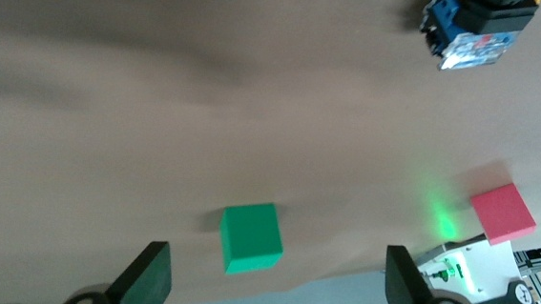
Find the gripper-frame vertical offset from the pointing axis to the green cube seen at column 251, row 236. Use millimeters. down: 55 millimeters
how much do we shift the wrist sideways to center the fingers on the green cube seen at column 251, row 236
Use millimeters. left: 36 millimeters
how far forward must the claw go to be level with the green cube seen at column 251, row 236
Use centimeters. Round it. 17 centimeters
